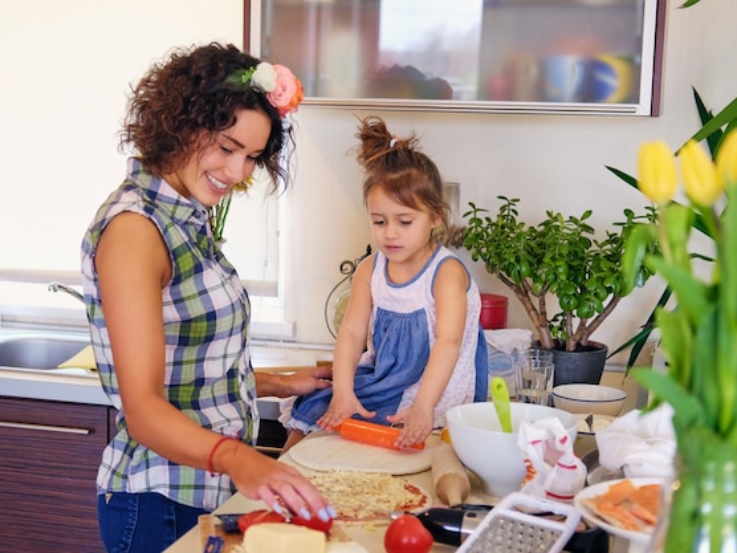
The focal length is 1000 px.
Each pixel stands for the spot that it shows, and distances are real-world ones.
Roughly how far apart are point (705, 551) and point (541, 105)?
5.57 feet

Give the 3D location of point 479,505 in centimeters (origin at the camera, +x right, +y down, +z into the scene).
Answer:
(14, 30, 130)

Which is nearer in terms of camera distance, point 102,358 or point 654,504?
point 654,504

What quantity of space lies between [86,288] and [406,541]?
625mm

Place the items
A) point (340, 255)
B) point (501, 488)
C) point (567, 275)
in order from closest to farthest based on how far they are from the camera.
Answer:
point (501, 488) → point (567, 275) → point (340, 255)

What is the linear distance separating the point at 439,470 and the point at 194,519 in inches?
15.6

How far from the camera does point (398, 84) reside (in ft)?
7.93

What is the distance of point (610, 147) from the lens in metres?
2.52

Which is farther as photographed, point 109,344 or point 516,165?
point 516,165

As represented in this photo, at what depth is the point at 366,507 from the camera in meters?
1.41

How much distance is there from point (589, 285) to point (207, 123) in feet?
3.24

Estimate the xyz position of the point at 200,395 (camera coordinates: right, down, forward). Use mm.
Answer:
(-269, 191, 1595)

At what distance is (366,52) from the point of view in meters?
2.43

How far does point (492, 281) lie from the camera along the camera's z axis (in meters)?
2.63

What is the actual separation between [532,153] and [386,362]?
31.0 inches

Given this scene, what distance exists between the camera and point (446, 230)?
2220mm

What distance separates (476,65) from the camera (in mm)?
2366

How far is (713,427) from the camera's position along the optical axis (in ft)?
2.56

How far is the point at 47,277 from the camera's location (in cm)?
293

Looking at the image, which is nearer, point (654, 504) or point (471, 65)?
point (654, 504)

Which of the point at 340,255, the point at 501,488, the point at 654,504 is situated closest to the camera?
the point at 654,504

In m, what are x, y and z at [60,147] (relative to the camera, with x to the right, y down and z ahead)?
(-0.90, -0.38, 2.91)

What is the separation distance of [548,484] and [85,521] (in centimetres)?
135
